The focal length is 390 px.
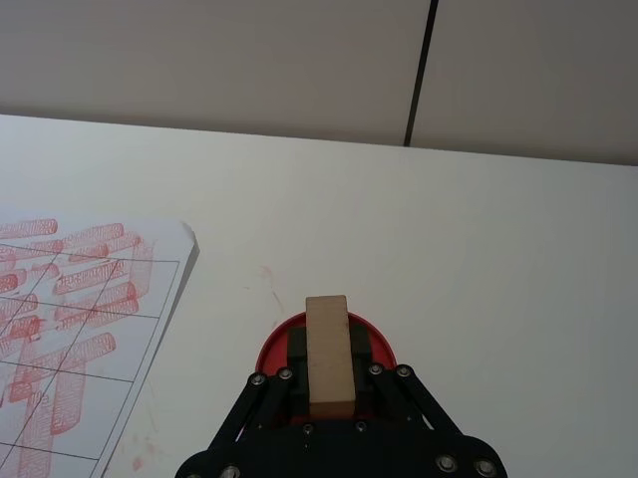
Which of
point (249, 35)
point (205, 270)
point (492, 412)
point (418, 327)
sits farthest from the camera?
point (249, 35)

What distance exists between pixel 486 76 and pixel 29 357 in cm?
30.1

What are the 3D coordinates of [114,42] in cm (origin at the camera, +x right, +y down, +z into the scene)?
(-14.0, -13.5, 26.7)

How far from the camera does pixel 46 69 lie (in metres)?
0.292

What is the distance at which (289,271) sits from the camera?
22.2 cm

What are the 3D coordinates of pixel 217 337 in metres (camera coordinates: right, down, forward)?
(-0.051, 0.050, 0.200)

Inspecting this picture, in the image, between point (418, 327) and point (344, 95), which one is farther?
point (344, 95)

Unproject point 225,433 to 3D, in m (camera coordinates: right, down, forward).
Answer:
(-0.028, 0.059, 0.117)

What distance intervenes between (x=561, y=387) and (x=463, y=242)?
0.291ft

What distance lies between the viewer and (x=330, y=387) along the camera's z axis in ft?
0.480

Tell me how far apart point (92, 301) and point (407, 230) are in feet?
0.599

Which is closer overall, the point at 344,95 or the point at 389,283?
the point at 389,283

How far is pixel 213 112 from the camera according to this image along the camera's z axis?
11.71 inches

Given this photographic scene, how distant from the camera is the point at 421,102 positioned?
26.4 cm

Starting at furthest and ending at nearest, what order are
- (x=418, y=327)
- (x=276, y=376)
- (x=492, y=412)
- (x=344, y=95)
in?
1. (x=344, y=95)
2. (x=418, y=327)
3. (x=492, y=412)
4. (x=276, y=376)

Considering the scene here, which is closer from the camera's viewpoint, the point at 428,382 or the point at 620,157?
the point at 428,382

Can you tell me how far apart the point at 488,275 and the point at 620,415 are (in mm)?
84

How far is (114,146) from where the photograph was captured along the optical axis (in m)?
0.292

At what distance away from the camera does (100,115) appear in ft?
1.037

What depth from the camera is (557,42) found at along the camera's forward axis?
222 mm

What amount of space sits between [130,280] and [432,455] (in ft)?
0.600

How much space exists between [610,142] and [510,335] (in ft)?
0.544

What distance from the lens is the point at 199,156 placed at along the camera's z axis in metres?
0.281
